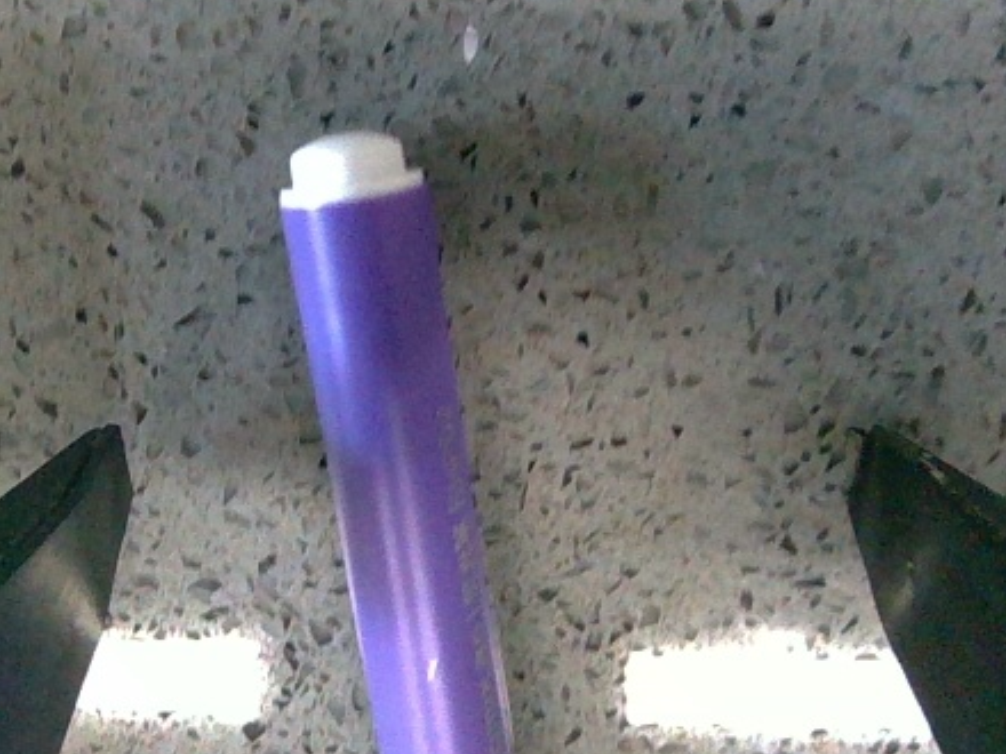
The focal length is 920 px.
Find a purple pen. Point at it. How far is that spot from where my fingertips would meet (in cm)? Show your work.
Where the fingertips would meet: pixel (479, 464), depth ≈ 10.2 cm
Purple pen: pixel (362, 236), depth ≈ 9.2 cm
Forward = object depth - fingertip depth = 9.2 - 10.2 = -1.0 cm
Right of the fingertips ≈ -1.3 cm
Down from the fingertips ≈ -2.5 cm
Distance = sqrt(forward^2 + right^2 + down^2) = sqrt((-1.0)^2 + (-1.3)^2 + (-2.5)^2) = 3.0 cm
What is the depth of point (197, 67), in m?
0.103
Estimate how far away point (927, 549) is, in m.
0.090
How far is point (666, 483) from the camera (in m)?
0.106
